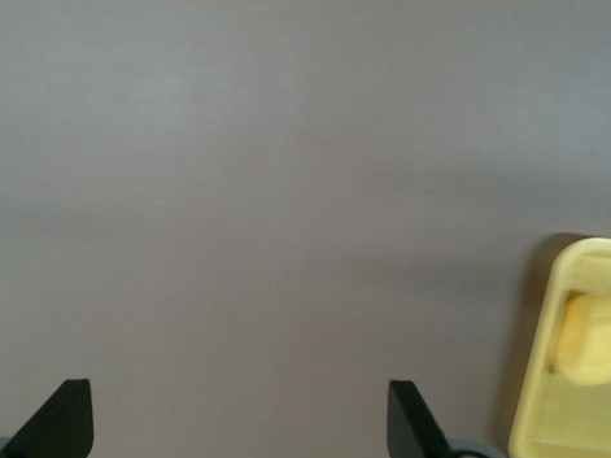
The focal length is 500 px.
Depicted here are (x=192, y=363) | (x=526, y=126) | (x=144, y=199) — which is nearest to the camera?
(x=526, y=126)

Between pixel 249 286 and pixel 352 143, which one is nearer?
pixel 352 143

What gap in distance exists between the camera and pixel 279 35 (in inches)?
19.57

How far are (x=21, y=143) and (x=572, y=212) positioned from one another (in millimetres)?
584

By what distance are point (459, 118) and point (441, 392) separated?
0.293 metres

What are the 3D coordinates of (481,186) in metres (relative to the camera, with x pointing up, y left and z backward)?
(0.043, -0.177, -0.517)

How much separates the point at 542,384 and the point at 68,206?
55.1 centimetres

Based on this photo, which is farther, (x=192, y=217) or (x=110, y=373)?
(x=110, y=373)

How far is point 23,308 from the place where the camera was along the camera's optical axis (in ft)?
1.865

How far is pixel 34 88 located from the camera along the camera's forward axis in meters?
0.518

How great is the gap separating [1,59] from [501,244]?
562 mm

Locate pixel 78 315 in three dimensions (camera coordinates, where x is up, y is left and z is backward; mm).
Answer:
(-101, 263, -566)

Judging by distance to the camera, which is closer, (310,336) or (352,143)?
(352,143)

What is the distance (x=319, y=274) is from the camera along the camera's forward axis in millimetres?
542

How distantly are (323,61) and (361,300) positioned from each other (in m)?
0.251

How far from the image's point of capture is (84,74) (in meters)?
0.513

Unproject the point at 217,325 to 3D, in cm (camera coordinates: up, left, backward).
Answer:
(-10.7, 9.9, -55.9)

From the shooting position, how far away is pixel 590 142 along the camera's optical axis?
0.503 meters

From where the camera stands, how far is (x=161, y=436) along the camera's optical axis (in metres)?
0.590

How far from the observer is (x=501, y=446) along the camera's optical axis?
22.45 inches

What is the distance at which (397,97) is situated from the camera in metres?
0.503

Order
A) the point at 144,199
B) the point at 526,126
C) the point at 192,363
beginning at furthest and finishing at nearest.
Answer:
1. the point at 192,363
2. the point at 144,199
3. the point at 526,126

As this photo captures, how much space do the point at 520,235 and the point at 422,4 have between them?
9.81 inches
